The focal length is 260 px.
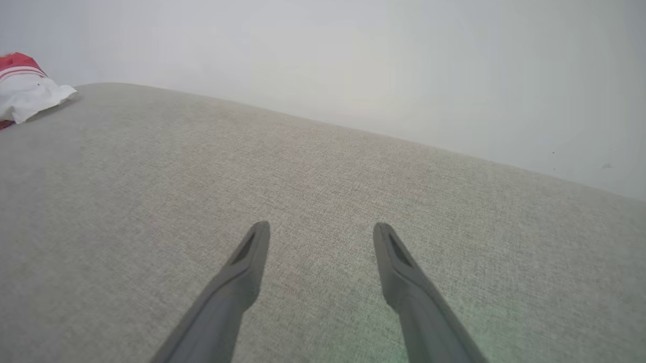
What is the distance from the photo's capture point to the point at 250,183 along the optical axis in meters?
0.197

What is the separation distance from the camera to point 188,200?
18.3 cm

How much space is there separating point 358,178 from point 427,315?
0.465 ft

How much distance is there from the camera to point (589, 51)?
276 mm

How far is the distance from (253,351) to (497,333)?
0.356 ft

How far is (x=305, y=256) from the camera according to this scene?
14.8 cm

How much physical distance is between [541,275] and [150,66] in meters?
0.760

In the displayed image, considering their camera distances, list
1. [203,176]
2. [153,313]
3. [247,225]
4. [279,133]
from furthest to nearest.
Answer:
[279,133] → [203,176] → [247,225] → [153,313]

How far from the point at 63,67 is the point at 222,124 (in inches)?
33.72

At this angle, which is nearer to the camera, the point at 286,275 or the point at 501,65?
the point at 286,275

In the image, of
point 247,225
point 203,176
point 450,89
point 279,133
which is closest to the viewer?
point 247,225

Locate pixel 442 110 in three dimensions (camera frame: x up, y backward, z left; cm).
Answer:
(10.1, -38.0, -17.1)

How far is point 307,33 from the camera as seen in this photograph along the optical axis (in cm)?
40.0

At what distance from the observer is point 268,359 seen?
110 millimetres

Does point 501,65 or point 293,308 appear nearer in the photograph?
point 293,308

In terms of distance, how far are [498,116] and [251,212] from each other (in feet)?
1.146

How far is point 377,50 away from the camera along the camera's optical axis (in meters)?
0.373

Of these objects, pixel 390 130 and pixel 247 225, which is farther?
pixel 390 130

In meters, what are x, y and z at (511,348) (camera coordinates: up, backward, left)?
(-0.073, -0.113, -0.082)

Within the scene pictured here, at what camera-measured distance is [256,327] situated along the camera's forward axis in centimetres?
11.9

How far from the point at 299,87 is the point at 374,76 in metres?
0.135

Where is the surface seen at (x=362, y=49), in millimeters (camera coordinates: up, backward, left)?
(189, -379, -57)

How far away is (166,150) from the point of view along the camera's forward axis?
0.237 m
